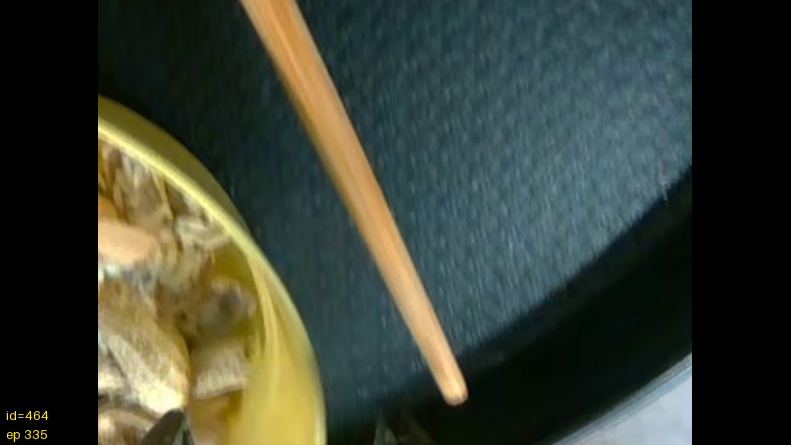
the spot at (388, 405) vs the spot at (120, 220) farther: the spot at (388, 405)
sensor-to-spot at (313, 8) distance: 120 mm
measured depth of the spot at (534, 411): 156 mm
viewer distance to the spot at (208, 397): 124 mm
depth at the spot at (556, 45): 132 mm
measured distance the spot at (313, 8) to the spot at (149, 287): 63 mm
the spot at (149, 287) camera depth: 117 mm
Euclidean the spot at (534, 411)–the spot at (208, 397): 78 mm
